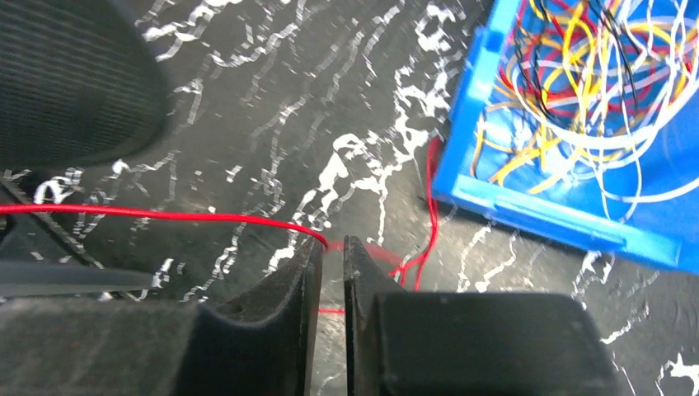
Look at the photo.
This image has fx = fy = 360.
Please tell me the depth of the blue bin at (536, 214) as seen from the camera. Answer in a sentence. I'd say 21.1 centimetres.
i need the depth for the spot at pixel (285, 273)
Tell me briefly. Depth: 10.0 centimetres.
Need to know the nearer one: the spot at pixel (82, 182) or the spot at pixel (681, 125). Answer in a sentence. The spot at pixel (681, 125) is in front.
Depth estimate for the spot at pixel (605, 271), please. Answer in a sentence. It's 25.0 centimetres away.
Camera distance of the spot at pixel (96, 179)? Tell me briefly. 31.4 centimetres from the camera.
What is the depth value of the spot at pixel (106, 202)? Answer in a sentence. The depth is 30.9 centimetres.
